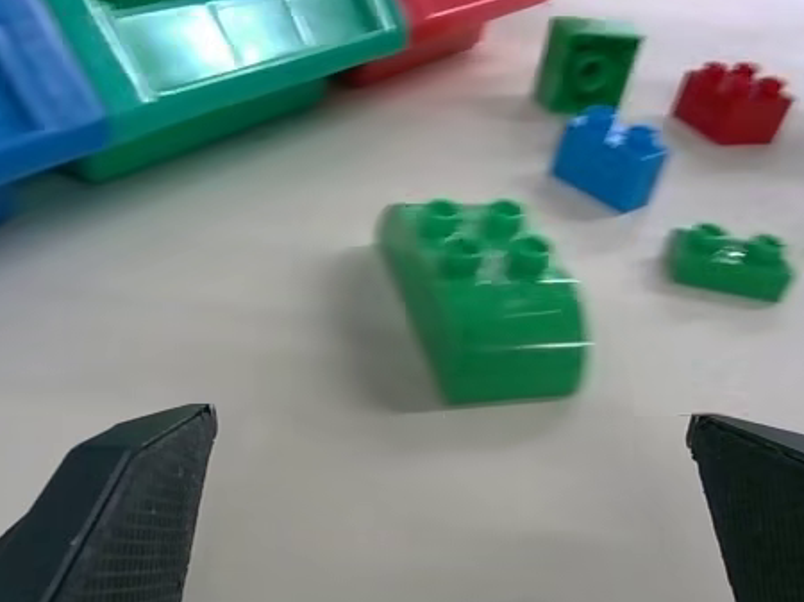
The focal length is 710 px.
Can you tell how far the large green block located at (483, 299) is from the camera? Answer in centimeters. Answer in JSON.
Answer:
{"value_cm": 15}
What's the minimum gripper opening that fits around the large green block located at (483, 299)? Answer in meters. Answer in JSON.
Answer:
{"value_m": 0.04}
